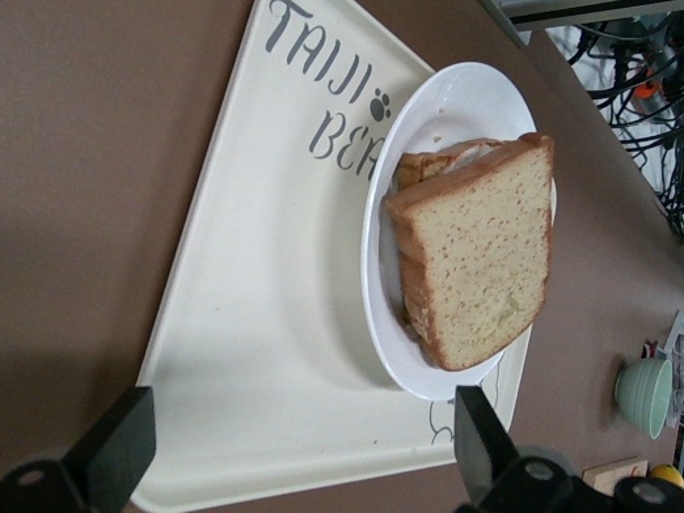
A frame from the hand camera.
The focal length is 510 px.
**In the wrist cam, what up/down offset separates the end effector's pointing axis from the plate at (469, 101)?**
11.6 centimeters up

**In the wrist cam, what up/down offset separates the end effector's pointing axis from the sandwich at (469, 211)?**
4.7 centimeters up

**Forward gap along the gripper's axis between gripper tips and the tray at (277, 395)?**
10.4 centimeters

**To get my fingers lined up with the sandwich at (469, 211), which way and how far do I move sideways?**
8.6 centimeters right

**How far to the left or right of where the gripper is pointing is the plate at (469, 101)?**
9.8 centimeters right

